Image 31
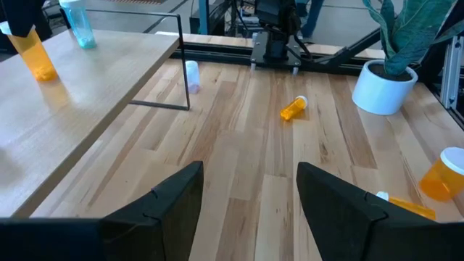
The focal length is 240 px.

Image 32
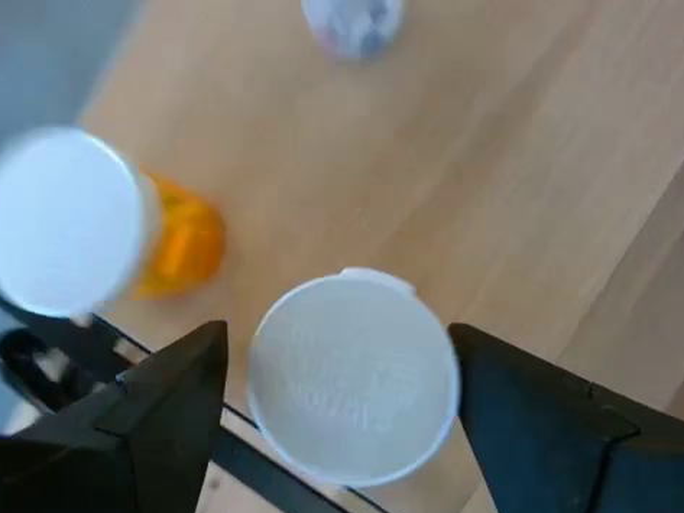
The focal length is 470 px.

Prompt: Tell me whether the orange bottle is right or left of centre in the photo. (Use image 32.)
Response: left

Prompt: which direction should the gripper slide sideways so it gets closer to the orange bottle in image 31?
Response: left

